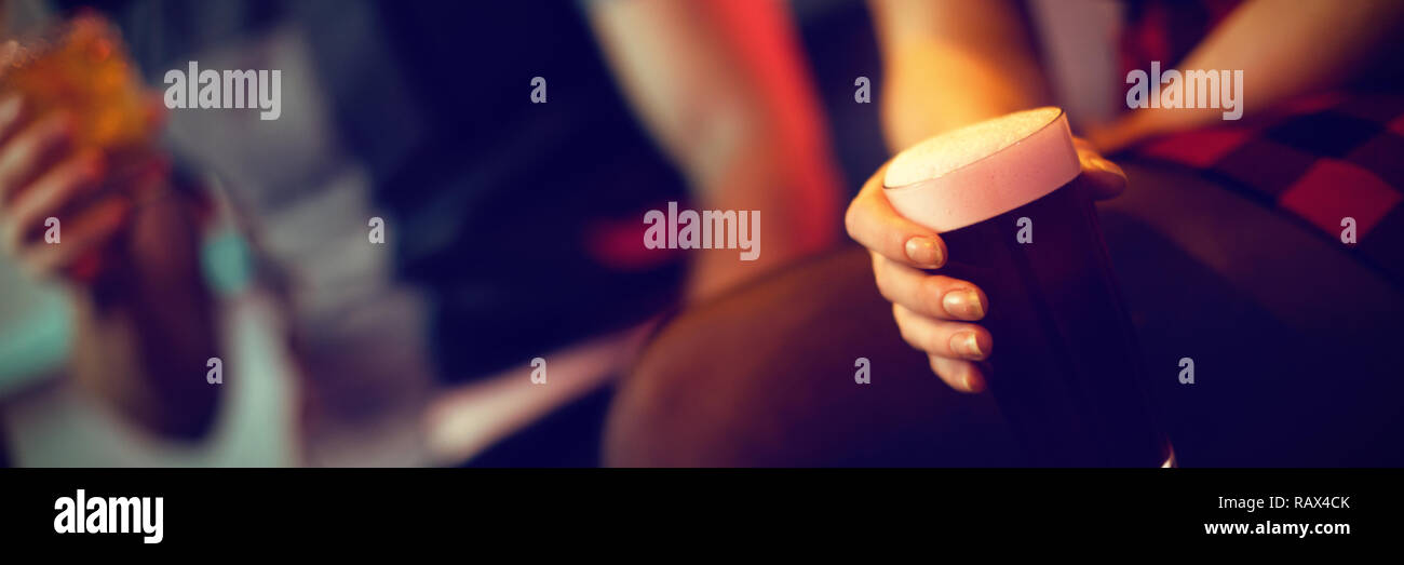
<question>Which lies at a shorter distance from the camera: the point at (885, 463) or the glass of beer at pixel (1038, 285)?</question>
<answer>The glass of beer at pixel (1038, 285).</answer>
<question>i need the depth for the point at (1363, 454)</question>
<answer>38.0 centimeters.</answer>
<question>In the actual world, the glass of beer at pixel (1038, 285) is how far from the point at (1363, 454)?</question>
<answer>14.5 centimeters.</answer>
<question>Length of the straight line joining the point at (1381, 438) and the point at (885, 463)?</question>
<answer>19.8 centimeters.</answer>
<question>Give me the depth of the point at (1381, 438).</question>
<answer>37.5 centimeters.</answer>
